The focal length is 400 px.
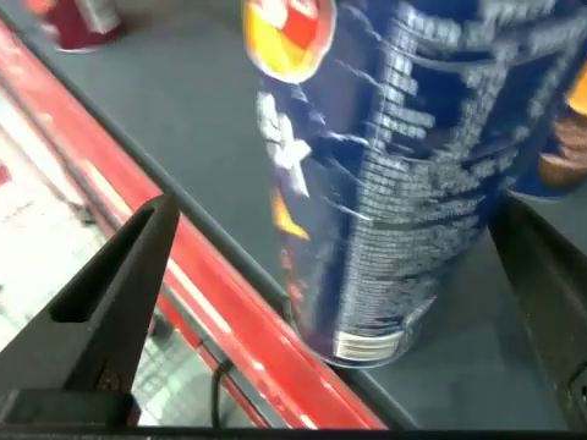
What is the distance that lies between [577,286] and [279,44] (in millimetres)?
77

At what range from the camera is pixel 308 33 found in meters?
0.069

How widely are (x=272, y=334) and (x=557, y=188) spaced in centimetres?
18.3

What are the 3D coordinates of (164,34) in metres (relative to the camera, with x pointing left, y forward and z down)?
(0.122, 0.381, -0.176)

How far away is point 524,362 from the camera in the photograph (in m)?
0.188

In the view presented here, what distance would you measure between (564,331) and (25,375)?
99 millimetres

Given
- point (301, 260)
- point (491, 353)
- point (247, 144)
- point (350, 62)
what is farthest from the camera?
point (247, 144)

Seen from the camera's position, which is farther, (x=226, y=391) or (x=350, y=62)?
(x=226, y=391)

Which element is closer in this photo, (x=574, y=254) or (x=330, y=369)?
(x=574, y=254)

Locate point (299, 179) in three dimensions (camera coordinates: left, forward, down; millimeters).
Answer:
(-1, 97, -10)

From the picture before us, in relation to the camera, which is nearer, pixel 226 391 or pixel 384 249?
pixel 384 249

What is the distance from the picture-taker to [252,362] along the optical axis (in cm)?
20.3

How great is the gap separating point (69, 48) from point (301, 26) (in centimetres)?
37.3

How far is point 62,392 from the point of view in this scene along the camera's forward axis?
0.060 m

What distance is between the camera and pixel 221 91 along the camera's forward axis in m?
0.332

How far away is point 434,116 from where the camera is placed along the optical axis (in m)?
0.064

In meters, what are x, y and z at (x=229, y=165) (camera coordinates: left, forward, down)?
(0.045, 0.284, -0.039)

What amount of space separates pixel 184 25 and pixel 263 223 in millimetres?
251

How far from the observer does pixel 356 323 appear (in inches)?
5.45

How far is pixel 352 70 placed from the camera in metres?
0.066

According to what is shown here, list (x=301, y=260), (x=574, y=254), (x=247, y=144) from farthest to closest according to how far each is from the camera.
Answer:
(x=247, y=144) → (x=301, y=260) → (x=574, y=254)

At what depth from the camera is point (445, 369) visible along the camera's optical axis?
18.7cm

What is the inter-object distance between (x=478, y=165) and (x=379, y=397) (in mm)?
143
